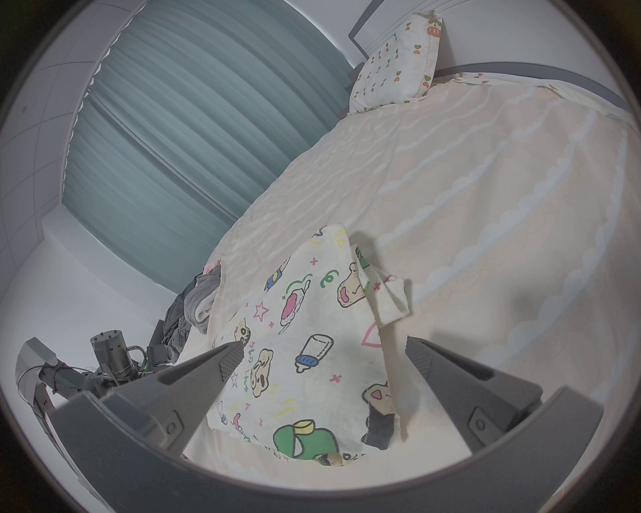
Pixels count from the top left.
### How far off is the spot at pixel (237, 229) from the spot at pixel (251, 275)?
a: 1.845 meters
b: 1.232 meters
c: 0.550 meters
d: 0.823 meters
d: 0.823 meters

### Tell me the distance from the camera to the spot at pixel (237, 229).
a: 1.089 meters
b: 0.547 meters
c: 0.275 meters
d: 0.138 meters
a: 1.089 meters

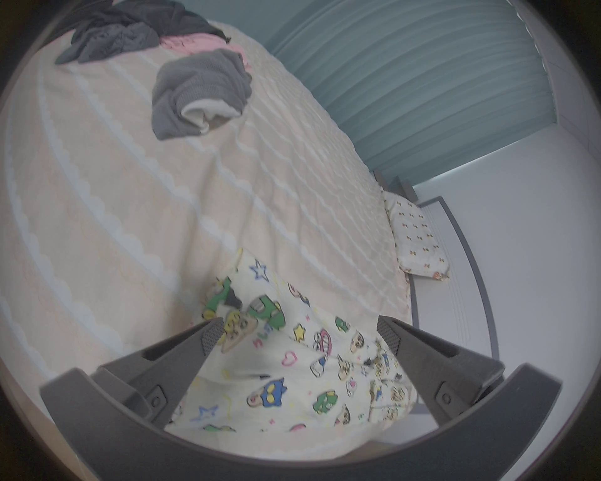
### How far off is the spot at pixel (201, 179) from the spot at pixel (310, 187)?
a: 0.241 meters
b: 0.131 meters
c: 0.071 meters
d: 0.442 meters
a: 0.241 meters

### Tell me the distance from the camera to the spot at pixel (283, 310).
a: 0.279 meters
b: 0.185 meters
b: 0.185 meters

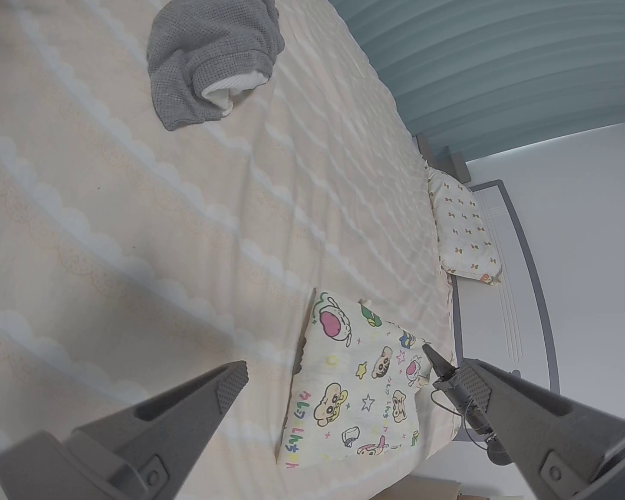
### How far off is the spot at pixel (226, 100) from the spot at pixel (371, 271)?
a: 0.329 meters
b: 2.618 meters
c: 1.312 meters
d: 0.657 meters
a: 0.329 meters

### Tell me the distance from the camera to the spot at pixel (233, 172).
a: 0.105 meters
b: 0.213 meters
b: 0.213 meters

